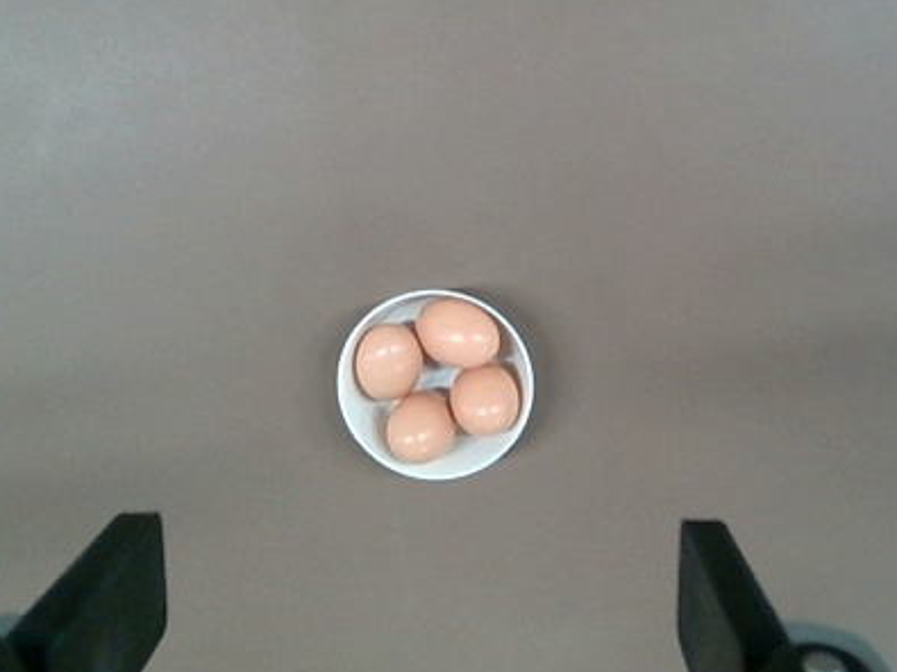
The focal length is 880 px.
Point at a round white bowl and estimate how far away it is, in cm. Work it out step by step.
Position in the image: (473, 452)
Edge pixels: (337, 385), (532, 385)
Apparent size = 532 − 337 = 195 px
Physical size ≈ 12.1 cm
Depth = focal length × physical size / apparent size = 880 × 12.1 / 195 = 54.6 cm
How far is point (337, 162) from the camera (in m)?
0.560
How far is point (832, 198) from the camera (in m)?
0.556
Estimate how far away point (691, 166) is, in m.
0.555
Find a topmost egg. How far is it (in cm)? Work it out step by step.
Position in the image: (459, 334)
Edge pixels: (416, 332), (498, 332)
Apparent size = 498 − 416 = 82 px
Physical size ≈ 5.0 cm
Depth = focal length × physical size / apparent size = 880 × 5.0 / 82 = 53.7 cm
